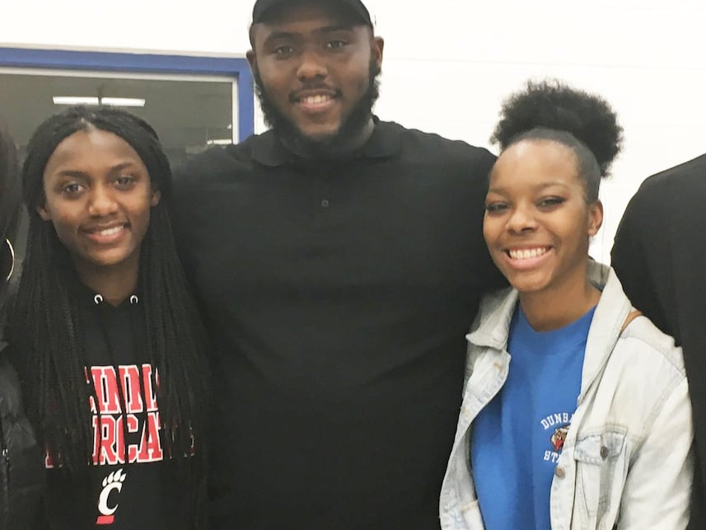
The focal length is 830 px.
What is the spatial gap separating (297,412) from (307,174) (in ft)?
1.60

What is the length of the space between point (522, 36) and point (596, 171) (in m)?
1.30

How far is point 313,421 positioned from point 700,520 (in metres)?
0.74

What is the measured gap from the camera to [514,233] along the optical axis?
1551 millimetres

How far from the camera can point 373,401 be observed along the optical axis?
5.29 ft

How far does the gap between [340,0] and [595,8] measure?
1.46m

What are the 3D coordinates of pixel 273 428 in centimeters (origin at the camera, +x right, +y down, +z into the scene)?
(-15, 32, 163)

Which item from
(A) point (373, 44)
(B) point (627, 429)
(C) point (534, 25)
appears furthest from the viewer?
(C) point (534, 25)

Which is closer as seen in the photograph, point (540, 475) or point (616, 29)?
point (540, 475)

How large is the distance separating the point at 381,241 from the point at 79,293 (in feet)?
1.98

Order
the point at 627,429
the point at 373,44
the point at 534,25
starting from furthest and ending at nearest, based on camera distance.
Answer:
1. the point at 534,25
2. the point at 373,44
3. the point at 627,429

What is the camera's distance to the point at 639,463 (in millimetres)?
1461

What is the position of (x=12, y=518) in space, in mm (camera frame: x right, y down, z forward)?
(-550, 413, 1404)

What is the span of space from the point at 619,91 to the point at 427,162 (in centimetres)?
139

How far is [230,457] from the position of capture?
1657 mm

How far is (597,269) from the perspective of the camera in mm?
1649

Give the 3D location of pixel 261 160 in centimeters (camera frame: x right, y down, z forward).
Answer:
(-19, -22, 176)

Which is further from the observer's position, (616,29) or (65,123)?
(616,29)

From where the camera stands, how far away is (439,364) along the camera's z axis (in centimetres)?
168

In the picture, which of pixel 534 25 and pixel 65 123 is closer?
pixel 65 123

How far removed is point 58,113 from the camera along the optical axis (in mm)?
1710

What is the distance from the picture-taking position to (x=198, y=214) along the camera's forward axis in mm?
1757

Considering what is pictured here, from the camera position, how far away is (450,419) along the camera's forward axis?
5.47ft
